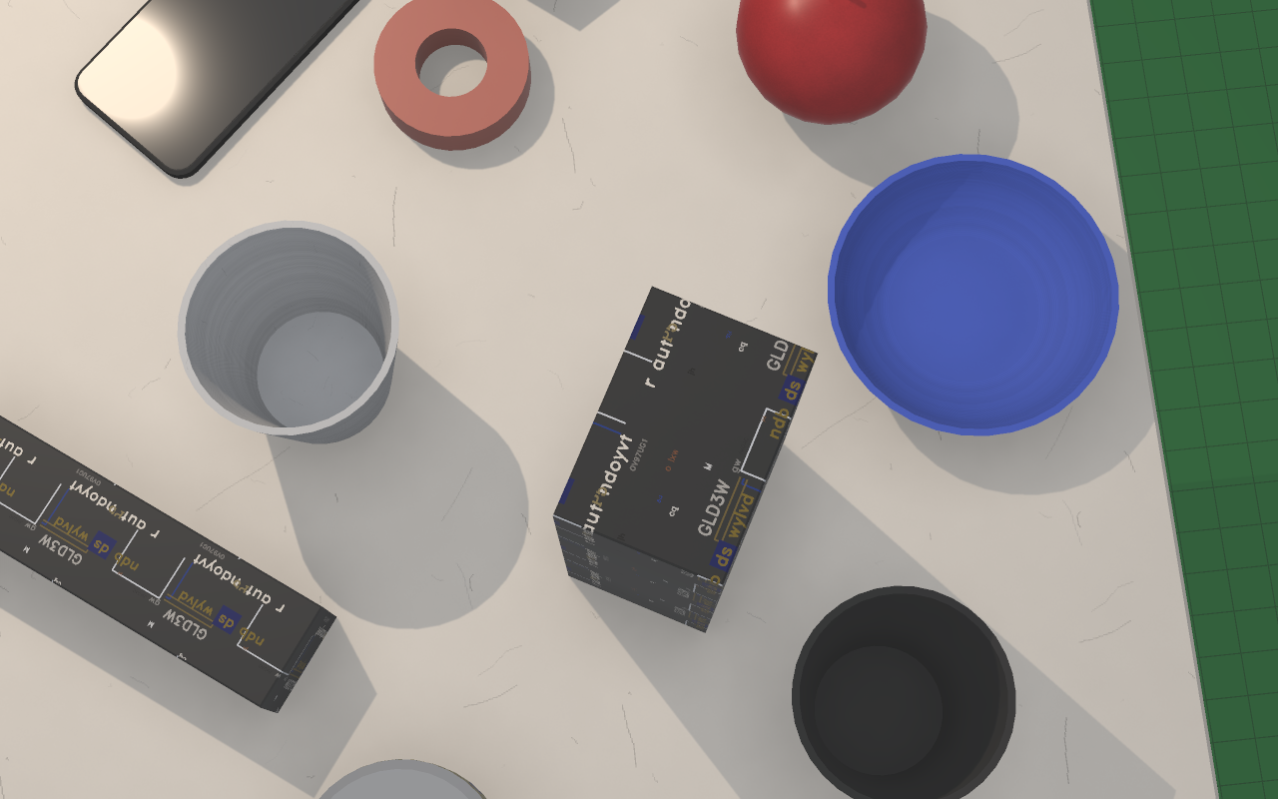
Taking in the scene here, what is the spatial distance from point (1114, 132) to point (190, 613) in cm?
119.1

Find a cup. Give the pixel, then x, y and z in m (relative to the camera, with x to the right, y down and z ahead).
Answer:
(904, 696), at (0.111, 0.125, 0.838)

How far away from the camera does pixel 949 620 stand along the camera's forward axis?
779 mm

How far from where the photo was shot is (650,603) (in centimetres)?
82.5

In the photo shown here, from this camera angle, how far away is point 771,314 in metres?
0.877

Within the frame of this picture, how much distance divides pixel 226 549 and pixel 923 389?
302mm

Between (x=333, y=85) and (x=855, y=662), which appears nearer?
(x=855, y=662)

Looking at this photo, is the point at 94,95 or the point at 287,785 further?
the point at 94,95

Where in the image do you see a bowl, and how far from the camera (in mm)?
(972,295), 874 mm

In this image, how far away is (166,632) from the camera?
80.7 centimetres

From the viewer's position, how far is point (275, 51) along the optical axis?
0.893 m

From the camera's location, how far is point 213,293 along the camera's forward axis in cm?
80.5

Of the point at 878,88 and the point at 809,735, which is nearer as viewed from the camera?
the point at 809,735

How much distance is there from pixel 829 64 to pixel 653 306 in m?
0.182

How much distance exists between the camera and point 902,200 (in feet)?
2.851

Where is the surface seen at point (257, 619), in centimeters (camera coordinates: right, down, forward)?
(-15.4, 8.9, 80.8)

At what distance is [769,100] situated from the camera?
2.838 feet

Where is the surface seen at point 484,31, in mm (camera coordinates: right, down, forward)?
(-68, -163, 884)

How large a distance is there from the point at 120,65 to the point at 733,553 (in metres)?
0.392
